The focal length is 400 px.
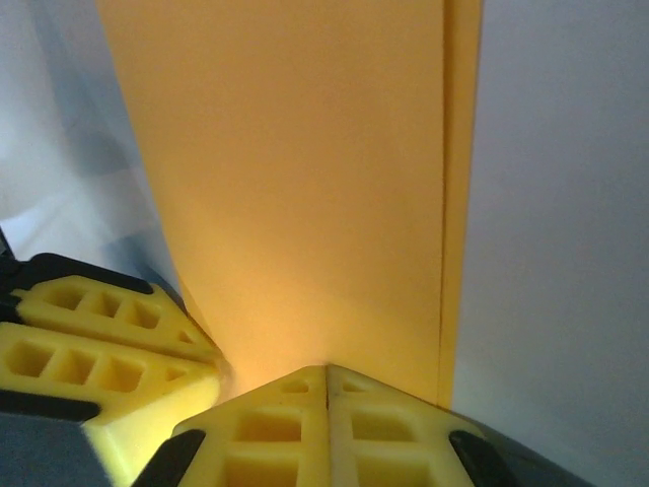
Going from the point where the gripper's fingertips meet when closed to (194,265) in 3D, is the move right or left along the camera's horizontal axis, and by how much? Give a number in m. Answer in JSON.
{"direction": "left", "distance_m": 0.042}

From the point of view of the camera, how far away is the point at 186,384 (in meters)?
0.12

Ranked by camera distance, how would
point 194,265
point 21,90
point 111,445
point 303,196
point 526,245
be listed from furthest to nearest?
1. point 21,90
2. point 194,265
3. point 111,445
4. point 303,196
5. point 526,245

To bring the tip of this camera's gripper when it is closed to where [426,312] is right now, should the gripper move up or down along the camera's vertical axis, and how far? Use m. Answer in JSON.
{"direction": "up", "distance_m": 0.022}

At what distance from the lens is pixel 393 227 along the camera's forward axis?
0.06 metres

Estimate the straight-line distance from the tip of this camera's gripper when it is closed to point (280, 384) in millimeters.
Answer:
17

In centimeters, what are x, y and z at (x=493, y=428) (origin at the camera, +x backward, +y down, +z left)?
(-6.6, 3.1, -2.9)

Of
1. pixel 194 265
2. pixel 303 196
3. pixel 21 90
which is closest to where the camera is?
pixel 303 196

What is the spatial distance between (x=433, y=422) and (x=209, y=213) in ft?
0.24

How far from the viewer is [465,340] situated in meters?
0.06

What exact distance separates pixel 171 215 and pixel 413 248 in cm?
8.8

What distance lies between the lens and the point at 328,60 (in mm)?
61

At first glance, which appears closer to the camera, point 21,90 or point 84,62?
point 84,62

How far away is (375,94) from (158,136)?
76 millimetres

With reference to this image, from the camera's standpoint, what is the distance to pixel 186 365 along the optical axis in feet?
0.40

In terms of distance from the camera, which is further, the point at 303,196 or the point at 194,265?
the point at 194,265

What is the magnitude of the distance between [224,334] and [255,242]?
4.7 centimetres

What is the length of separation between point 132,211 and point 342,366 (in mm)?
105

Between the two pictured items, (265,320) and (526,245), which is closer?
(526,245)

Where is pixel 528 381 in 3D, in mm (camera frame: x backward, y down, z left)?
(-58, 20, -30)

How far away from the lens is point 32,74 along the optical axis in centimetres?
17.7

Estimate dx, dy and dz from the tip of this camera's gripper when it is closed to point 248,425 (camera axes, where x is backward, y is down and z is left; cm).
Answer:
(2.2, -0.1, 1.5)

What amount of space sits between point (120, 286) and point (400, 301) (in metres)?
0.11

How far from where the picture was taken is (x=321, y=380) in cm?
8.2

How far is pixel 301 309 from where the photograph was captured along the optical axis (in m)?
0.09

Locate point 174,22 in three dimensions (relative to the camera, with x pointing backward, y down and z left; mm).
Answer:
(-86, -48, 32)

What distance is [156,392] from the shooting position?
11.3 centimetres
